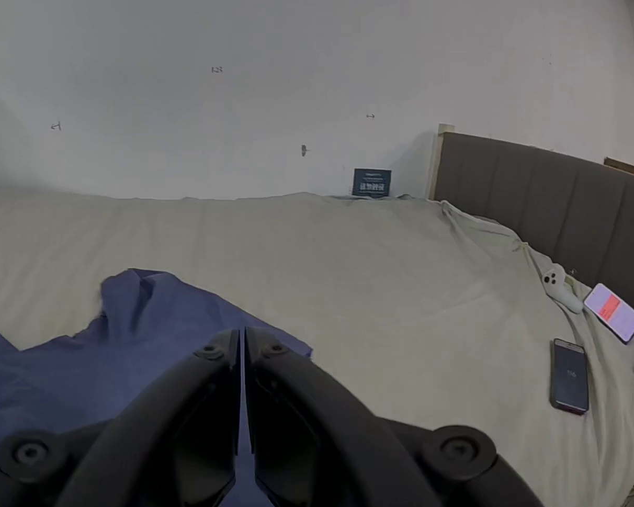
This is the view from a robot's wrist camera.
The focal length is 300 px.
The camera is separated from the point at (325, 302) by 50.2 cm.
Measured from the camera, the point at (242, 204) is 93.0 cm away.
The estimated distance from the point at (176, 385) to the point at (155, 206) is 89.2 cm.
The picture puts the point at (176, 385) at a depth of 6.8 cm.
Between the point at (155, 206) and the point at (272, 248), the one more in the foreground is the point at (272, 248).
